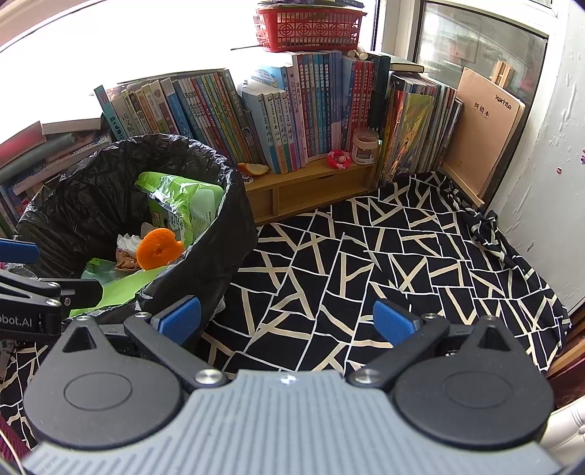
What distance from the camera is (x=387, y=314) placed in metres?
0.104

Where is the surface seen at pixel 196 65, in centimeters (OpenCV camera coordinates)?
(-16.4, -29.6, 39.5)

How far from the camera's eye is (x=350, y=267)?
47.4cm

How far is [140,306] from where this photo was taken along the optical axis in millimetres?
168

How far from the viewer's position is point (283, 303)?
0.421 metres

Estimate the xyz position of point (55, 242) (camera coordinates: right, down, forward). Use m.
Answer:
(-0.311, 0.013, 0.264)

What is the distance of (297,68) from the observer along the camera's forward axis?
0.406 meters

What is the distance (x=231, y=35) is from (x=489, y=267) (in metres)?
0.796

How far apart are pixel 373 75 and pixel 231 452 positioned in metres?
0.592

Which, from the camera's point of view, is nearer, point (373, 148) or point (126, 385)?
point (126, 385)

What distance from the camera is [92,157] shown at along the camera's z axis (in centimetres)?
28.8

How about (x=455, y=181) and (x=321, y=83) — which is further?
(x=455, y=181)

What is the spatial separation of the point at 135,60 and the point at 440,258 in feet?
2.601

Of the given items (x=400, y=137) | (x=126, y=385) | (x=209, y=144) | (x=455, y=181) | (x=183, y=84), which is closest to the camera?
(x=126, y=385)

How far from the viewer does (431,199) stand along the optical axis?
61.6cm

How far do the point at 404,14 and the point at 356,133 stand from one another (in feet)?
1.402

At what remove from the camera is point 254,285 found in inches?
17.46

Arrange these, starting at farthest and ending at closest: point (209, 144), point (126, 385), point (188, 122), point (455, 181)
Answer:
point (455, 181) → point (209, 144) → point (188, 122) → point (126, 385)

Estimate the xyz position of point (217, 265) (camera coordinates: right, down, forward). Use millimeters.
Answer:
(-62, 28, 229)

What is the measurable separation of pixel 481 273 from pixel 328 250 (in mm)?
332

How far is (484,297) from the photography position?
0.418 m

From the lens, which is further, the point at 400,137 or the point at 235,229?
the point at 400,137

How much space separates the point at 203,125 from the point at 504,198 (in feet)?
2.159
